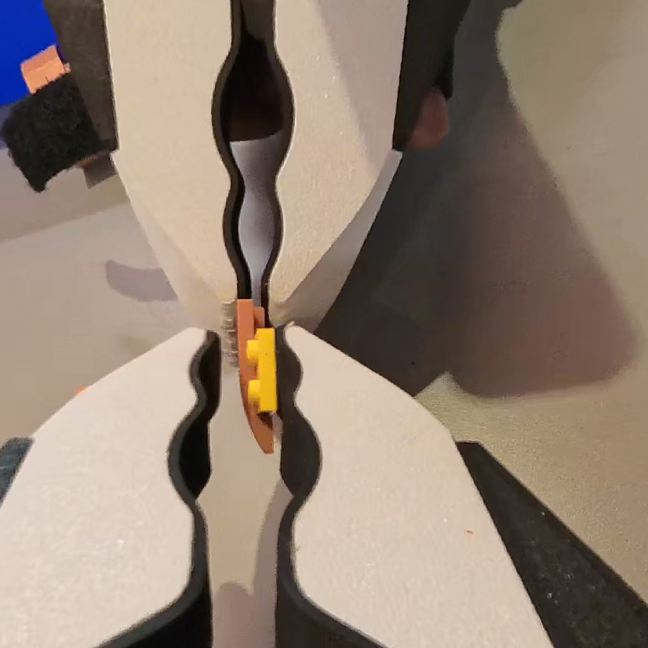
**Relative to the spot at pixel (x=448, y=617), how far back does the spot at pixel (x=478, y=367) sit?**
about 115 mm

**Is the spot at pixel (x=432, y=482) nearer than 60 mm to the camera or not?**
no

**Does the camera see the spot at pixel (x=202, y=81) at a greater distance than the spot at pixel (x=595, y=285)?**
no

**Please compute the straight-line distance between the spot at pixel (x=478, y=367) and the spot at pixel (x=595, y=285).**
about 39 mm

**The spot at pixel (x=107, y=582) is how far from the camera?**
about 67 mm

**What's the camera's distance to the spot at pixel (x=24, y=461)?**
about 83 mm

